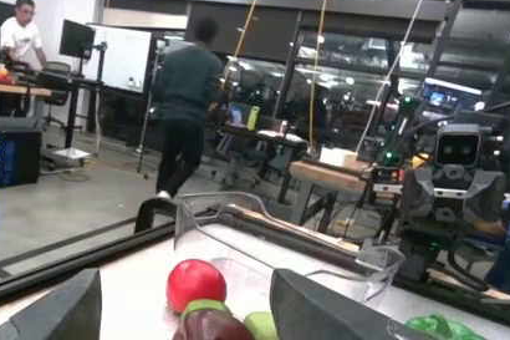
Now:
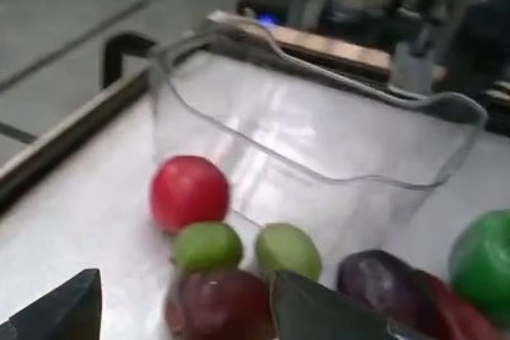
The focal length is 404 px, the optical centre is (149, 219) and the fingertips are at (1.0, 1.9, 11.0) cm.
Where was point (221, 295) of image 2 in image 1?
[215, 324]
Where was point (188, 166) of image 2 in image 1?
[198, 264]
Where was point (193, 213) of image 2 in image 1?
[198, 293]
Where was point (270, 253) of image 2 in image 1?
[253, 326]
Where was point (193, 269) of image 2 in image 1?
[194, 310]
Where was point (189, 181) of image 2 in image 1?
[198, 273]
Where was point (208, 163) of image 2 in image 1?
[213, 267]
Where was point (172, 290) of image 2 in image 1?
[179, 326]
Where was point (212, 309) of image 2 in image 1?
[208, 331]
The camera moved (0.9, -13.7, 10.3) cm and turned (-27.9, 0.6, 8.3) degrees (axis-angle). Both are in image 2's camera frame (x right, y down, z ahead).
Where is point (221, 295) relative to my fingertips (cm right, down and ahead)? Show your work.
Match in image 1: (215, 324)
Lens distortion: small
Without the rotation = (215, 324) rotated by (27.9, -0.6, -8.3) degrees = (211, 113)
Shift in y = 113 - 295 = -182 px
Pixels from centre = 113 - 219 = -106 px
Depth = (focal length · move down - pixels from centre · move ahead) / shift = (404 · (-13.7) - (-106) · 10.3) / (-182) = (-5534.8 - (-1091.8)) / (-182) = -4443 / (-182) = 24.4 cm
Right of the camera = (x - centre x) · depth / focal length = (221 - 149) · 24.4 / 404 = 4.3 cm
Down from the camera = (y - centre y) · depth / focal length = (295 - 219) · 24.4 / 404 = 4.6 cm
From the fingertips = (right, down, depth) - fingertips = (4.3, 4.6, 24.4) - (1.0, 1.9, 11.0) = (3.3, 2.7, 13.4) cm
Is that point where the fingertips would close? no
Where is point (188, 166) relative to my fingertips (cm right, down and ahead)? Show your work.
Match in image 1: (198, 264)
Lens distortion: small
Without the rotation = (198, 264) rotated by (27.9, -0.6, -8.3) degrees = (188, 52)
Shift in y = 52 - 166 = -114 px
Pixels from centre = 52 - 219 = -167 px
Depth = (focal length · move down - pixels from centre · move ahead) / shift = (404 · (-13.7) - (-167) · 10.3) / (-114) = (-5534.8 - (-1720.1)) / (-114) = -3814.7 / (-114) = 33.5 cm
Right of the camera = (x - centre x) · depth / focal length = (188 - 149) · 33.5 / 404 = 3.2 cm
Down from the camera = (y - centre y) · depth / focal length = (166 - 219) · 33.5 / 404 = -4.4 cm
From the fingertips = (right, down, depth) - fingertips = (3.2, -4.4, 33.5) - (1.0, 1.9, 11.0) = (2.2, -6.3, 22.5) cm
Is that point where the fingertips would close? no
